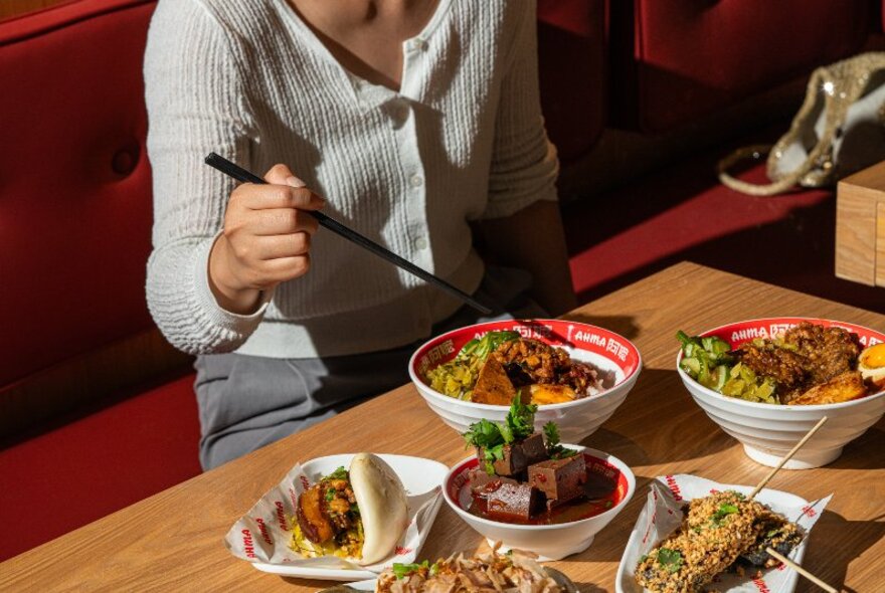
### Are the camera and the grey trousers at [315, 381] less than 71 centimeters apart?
No.

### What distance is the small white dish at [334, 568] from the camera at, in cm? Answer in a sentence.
The small white dish at [334, 568] sits 119 centimeters from the camera.

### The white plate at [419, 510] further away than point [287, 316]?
No.

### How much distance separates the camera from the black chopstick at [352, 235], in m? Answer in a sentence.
The camera sees the black chopstick at [352, 235] at a depth of 1.37 meters.

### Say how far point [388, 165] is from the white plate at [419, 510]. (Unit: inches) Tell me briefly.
Straight-line distance, point [388, 165] to the white plate at [419, 510]: 18 inches.

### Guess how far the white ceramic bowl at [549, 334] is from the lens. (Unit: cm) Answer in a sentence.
The white ceramic bowl at [549, 334] appears at a camera distance of 143 centimeters.

